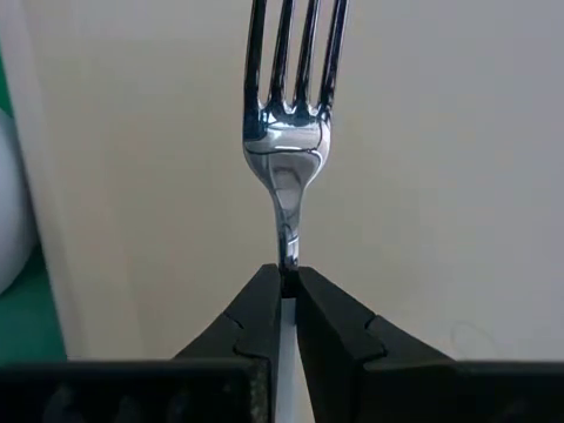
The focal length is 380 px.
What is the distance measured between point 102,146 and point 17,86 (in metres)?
0.04

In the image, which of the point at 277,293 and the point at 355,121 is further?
the point at 355,121

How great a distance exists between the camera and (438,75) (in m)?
0.20

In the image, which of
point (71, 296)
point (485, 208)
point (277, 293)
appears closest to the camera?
point (277, 293)

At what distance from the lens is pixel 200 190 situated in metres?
0.17

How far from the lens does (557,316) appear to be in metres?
0.21

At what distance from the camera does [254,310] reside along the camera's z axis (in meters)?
0.07

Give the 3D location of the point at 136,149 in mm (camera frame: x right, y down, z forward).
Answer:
(-67, -28, 170)

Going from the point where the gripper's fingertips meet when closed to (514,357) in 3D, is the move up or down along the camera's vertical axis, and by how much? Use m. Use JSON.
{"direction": "down", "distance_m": 0.055}

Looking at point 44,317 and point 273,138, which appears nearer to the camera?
point 273,138

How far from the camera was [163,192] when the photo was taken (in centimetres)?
17.2

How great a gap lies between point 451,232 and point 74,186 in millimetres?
181

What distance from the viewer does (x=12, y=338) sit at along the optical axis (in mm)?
167

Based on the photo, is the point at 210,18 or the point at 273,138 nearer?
the point at 273,138

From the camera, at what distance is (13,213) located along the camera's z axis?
15.3 centimetres

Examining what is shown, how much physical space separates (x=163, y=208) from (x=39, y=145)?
0.06 metres

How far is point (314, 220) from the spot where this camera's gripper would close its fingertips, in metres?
0.08

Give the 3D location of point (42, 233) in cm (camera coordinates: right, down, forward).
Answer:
(-10.5, 0.9, 15.8)

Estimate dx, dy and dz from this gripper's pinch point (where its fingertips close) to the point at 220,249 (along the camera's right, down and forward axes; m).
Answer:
(-0.031, -0.003, 0.065)

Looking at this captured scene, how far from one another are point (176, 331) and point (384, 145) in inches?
5.23

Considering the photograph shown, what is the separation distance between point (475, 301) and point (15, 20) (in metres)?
0.26

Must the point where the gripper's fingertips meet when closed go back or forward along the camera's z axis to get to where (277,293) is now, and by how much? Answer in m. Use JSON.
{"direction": "back", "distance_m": 0.024}

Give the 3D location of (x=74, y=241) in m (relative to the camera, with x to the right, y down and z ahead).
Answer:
(-0.093, 0.013, 0.162)

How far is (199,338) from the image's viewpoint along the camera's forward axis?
0.06 m

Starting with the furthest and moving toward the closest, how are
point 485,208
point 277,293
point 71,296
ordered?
point 485,208 > point 71,296 > point 277,293

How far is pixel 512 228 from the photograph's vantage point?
201mm

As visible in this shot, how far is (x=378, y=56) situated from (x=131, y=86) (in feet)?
0.39
